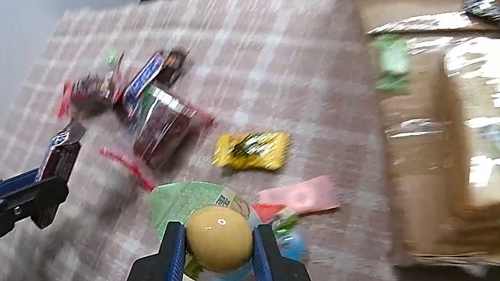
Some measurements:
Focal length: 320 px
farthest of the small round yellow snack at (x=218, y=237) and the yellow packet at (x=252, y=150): the yellow packet
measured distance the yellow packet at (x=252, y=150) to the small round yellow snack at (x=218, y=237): 10.6 cm
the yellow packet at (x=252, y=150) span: 4.9 cm
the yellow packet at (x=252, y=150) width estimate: 2.5 cm
